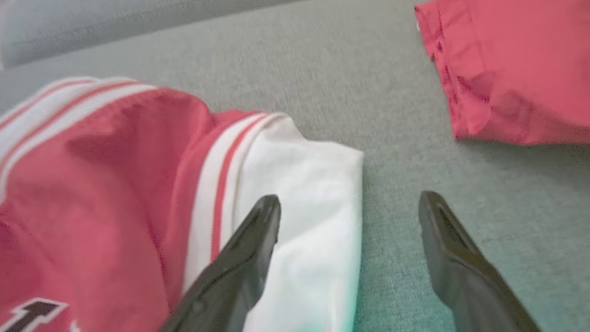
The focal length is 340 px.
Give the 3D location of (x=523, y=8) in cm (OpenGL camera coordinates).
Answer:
(12.9, 9.0, -18.0)

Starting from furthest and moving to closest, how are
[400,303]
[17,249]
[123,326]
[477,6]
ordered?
[477,6]
[17,249]
[400,303]
[123,326]

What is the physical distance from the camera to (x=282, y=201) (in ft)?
0.469

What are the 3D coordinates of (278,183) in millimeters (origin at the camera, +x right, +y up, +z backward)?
(-7, -8, -147)

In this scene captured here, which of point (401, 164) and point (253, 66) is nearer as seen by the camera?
point (401, 164)

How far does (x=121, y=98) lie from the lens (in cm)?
16.5

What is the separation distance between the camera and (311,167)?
0.149 meters

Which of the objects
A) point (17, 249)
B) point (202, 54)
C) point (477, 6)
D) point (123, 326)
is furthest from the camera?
point (202, 54)

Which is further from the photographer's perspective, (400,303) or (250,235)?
(400,303)

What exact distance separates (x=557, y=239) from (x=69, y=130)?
0.203m

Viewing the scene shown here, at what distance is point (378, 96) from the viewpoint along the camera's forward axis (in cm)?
19.7

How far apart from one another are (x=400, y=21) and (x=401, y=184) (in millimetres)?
152

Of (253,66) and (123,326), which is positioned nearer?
(123,326)

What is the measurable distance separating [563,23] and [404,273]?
15.1cm

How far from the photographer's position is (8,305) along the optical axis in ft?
0.414

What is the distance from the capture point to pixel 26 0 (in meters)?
0.496

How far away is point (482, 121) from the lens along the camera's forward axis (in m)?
0.150

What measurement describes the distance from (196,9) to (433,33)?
33.4 centimetres

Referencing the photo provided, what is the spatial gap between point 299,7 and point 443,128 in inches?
7.40

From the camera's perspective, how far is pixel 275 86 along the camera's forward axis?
0.719ft

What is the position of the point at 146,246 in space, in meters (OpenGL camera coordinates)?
(-0.050, -0.028, -0.122)

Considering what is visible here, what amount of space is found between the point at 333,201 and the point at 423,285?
48 mm

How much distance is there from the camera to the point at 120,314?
10.3 centimetres
